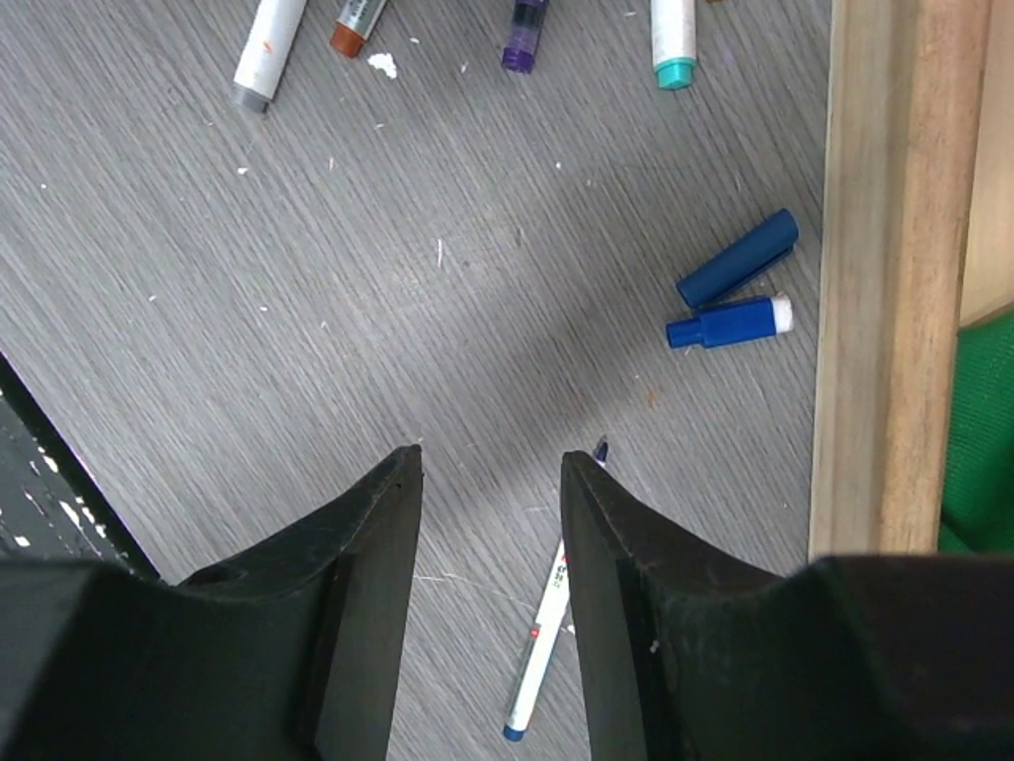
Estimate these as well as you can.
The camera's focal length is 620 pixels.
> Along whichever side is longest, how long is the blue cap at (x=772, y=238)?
1.6in
